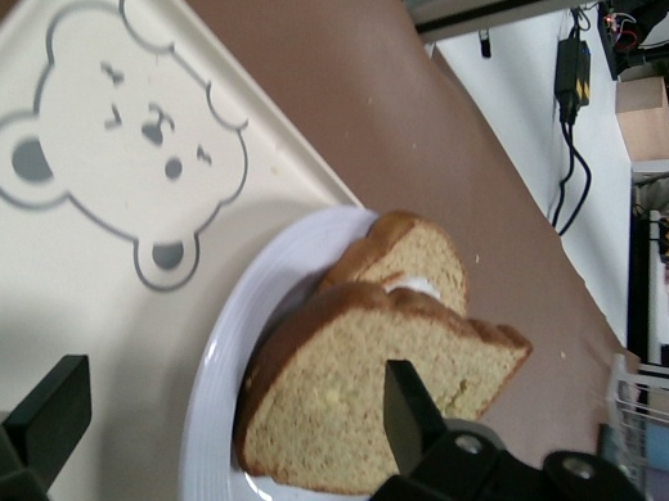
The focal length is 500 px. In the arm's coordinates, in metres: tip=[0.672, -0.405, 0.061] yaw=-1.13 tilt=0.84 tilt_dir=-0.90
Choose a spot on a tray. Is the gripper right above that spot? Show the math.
Tray: pixel (88, 192)
Where the gripper would land: (132, 357)
Error right in the picture ~ -0.022 m
Error up in the picture ~ 0.069 m
Picture right, in the arm's axes = (cos(yaw), sin(yaw)) = (cos(-1.13), sin(-1.13)) = (0.427, -0.904)
Picture up, in the arm's axes = (-sin(yaw), cos(yaw)) = (0.904, 0.427)
Move = error right * picture right + error up * picture up = -0.022 * (0.427, -0.904) + 0.069 * (0.904, 0.427) = (0.053, 0.049) m
New position = tip + move = (0.672, -0.405) + (0.053, 0.049) = (0.725, -0.356) m
Distance to move = sqrt(0.053**2 + 0.049**2) = 0.072 m
Lined up (within 0.02 m)? 0.072 >= 0.02, so no
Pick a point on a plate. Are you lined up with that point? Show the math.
Plate: pixel (287, 269)
Where the gripper would land: (132, 357)
Error right in the picture ~ 0.068 m
Error up in the picture ~ 0.034 m
Picture right, in the arm's axes = (cos(yaw), sin(yaw)) = (cos(-1.13), sin(-1.13)) = (0.427, -0.904)
Picture up, in the arm's axes = (-sin(yaw), cos(yaw)) = (0.904, 0.427)
Move = error right * picture right + error up * picture up = 0.068 * (0.427, -0.904) + 0.034 * (0.904, 0.427) = (0.060, -0.047) m
New position = tip + move = (0.672, -0.405) + (0.060, -0.047) = (0.732, -0.452) m
Distance to move = sqrt(0.060**2 + (-0.047)**2) = 0.076 m
Lined up (within 0.02 m)? 0.076 >= 0.02, so no
